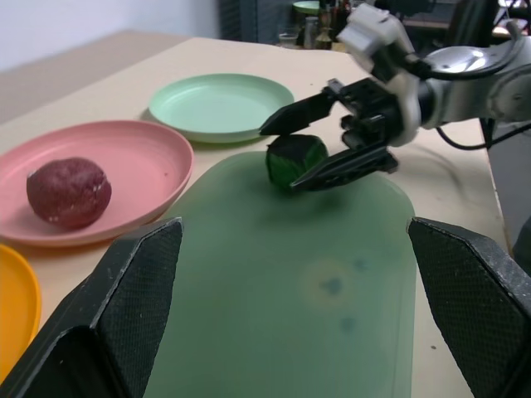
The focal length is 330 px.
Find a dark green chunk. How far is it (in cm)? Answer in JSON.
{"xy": [292, 162], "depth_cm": 28.2}
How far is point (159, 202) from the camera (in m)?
0.296
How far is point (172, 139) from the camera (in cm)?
35.8
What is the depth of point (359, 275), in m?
0.238
